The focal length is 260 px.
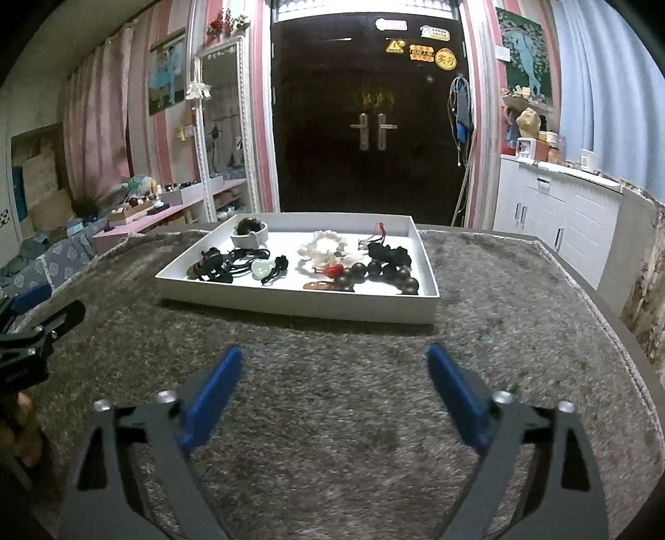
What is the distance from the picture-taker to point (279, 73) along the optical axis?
4.674 ft

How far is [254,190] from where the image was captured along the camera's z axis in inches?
61.27

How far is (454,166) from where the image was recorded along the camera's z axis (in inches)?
61.96

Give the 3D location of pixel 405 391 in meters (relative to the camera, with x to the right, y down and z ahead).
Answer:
(0.054, 0.088, 0.171)

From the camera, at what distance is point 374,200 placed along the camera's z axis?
180.8cm

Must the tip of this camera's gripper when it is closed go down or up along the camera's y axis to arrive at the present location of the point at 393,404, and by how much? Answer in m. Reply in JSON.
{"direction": "down", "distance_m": 0.057}

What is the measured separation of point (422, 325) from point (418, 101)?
1769 mm

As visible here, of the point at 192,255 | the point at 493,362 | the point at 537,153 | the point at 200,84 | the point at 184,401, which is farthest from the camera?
the point at 200,84

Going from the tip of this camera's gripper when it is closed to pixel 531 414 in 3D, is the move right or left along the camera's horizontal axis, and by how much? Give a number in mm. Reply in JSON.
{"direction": "right", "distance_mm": 65}

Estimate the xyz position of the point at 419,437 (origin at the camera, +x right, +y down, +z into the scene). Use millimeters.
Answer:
(57, 108, 136)

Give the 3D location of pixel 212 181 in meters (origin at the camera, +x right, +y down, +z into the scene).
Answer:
(-0.891, -0.677, 1.651)

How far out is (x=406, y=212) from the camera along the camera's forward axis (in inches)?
71.31

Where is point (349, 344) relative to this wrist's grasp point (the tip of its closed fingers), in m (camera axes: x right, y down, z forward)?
(0.014, 0.026, 0.091)

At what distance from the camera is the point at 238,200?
2.244 meters

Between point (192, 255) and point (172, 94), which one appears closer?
point (192, 255)

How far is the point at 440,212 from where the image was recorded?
1763mm

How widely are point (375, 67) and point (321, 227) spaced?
163.0 cm

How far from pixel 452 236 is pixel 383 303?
25.7cm

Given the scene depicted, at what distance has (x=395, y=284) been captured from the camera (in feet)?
0.981

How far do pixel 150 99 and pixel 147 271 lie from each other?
1.999 meters

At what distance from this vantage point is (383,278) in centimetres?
31.2

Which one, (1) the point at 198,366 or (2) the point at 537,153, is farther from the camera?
(2) the point at 537,153

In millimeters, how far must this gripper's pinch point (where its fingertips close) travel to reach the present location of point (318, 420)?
69

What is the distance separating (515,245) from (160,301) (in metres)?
0.583

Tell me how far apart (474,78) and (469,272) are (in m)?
1.791

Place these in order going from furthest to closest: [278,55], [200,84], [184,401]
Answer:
[278,55]
[200,84]
[184,401]
